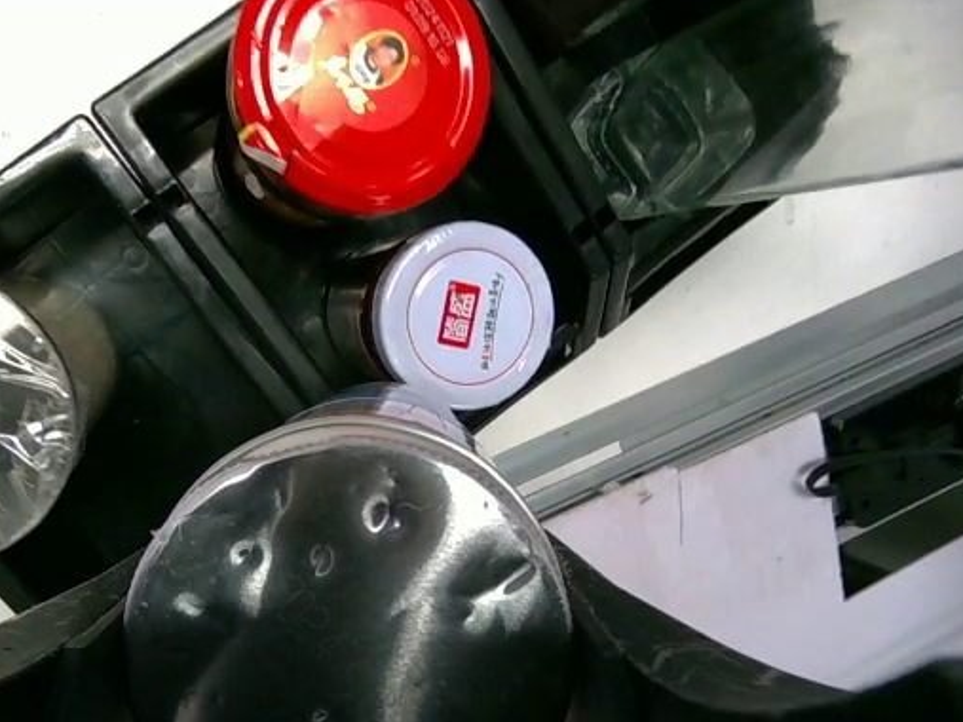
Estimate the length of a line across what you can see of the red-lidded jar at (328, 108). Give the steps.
Real size ≈ 6.4 cm
Edges: (230, 108), (487, 108)
Apparent size = 487 - 230 = 257 px
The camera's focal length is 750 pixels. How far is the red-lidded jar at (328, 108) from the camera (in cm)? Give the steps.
Distance from the camera = focal length × real size / apparent size = 750 × 6.4 / 257 = 18.7 cm
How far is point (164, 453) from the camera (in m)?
0.32
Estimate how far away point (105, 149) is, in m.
0.22
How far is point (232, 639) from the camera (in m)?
0.10
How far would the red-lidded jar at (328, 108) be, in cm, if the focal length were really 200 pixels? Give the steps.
Distance from the camera = focal length × real size / apparent size = 200 × 6.4 / 257 = 5.0 cm
